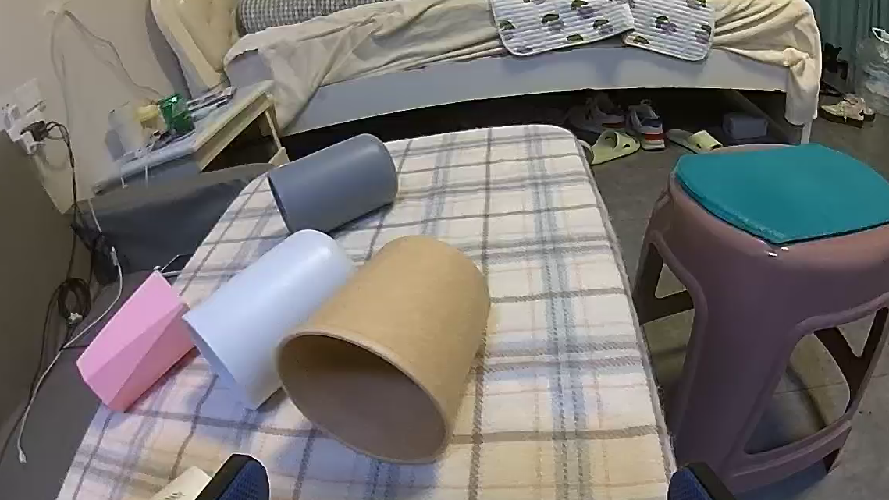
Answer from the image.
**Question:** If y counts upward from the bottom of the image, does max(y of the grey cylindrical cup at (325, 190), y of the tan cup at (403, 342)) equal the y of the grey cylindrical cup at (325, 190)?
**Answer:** Yes

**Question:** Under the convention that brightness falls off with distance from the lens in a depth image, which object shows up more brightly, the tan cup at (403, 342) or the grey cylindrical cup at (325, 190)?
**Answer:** The tan cup

